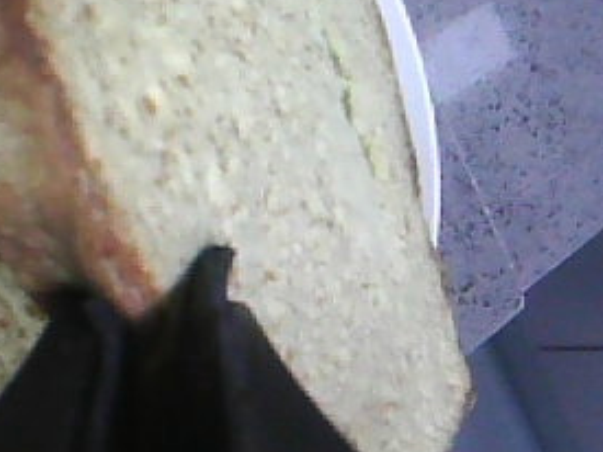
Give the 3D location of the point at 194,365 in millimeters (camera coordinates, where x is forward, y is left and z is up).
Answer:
(111, 11, -14)

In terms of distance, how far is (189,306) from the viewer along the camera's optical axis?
11.9cm

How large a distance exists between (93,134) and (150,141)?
0.011 m

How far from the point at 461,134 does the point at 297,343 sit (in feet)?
0.558

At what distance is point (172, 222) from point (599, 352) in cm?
125.9

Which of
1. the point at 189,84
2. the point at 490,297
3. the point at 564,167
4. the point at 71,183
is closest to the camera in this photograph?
the point at 71,183

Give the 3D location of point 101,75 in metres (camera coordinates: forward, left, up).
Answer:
(0.116, 0.022, 0.016)

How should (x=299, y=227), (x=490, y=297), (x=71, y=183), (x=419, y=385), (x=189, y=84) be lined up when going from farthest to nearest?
(x=490, y=297) → (x=419, y=385) → (x=299, y=227) → (x=189, y=84) → (x=71, y=183)

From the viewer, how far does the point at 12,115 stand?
11.0 cm

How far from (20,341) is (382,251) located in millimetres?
60

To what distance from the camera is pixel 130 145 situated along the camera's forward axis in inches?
4.69

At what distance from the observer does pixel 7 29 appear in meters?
0.109

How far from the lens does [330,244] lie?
0.533 feet

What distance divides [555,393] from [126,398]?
4.456 ft

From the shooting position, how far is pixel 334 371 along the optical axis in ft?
0.518

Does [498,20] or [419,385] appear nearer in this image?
[419,385]

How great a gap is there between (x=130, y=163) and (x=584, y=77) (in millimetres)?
250

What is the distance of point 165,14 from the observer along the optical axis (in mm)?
131

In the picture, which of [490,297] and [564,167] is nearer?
[490,297]

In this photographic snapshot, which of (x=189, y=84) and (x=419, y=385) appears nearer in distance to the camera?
(x=189, y=84)

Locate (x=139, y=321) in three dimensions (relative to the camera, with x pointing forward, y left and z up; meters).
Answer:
(0.116, 0.017, -0.010)

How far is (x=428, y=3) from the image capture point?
1.003 feet

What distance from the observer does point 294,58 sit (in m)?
0.162
